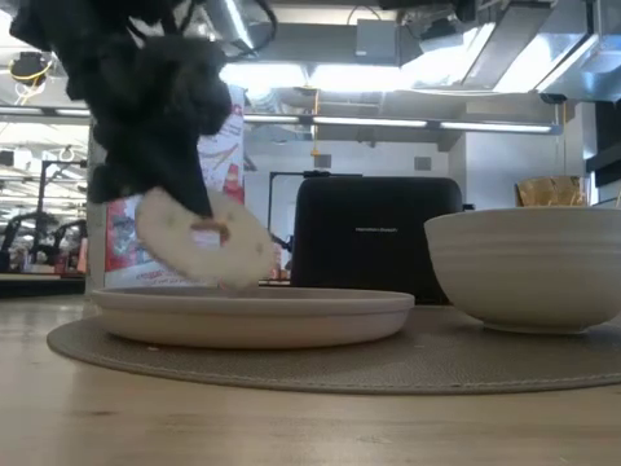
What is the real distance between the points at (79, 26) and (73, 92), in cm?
4.7
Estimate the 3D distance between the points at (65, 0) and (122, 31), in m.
0.039
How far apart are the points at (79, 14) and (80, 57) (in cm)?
3.9
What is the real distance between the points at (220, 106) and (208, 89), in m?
0.018
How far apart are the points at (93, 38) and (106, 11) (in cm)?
3.2
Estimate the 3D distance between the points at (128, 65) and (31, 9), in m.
0.135
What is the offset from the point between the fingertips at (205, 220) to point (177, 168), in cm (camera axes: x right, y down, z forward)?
-1.6, -3.8, -1.3
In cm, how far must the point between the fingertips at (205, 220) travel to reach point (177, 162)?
4.7
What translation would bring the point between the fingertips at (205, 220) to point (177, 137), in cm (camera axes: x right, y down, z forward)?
-1.9, -6.2, -0.4
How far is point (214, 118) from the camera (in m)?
0.378
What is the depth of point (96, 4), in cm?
31.7
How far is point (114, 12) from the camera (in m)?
0.330
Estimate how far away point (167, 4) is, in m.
0.325
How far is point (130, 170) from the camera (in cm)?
31.3
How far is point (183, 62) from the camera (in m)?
0.262
